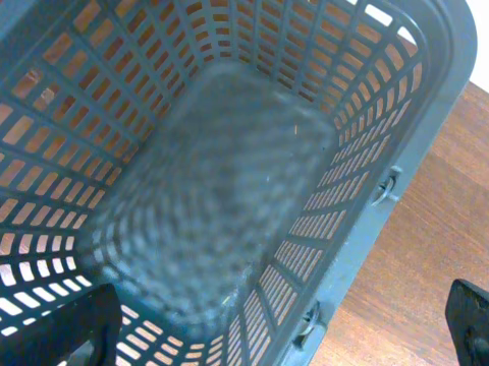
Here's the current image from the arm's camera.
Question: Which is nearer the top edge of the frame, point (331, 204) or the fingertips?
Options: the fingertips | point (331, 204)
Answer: point (331, 204)

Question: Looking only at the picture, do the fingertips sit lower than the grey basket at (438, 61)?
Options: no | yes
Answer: yes

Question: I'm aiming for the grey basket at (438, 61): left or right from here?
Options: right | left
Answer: right

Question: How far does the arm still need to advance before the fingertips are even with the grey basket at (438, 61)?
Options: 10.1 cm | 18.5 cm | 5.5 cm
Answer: 18.5 cm

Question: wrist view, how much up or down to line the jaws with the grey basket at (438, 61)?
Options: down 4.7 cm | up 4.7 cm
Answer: up 4.7 cm

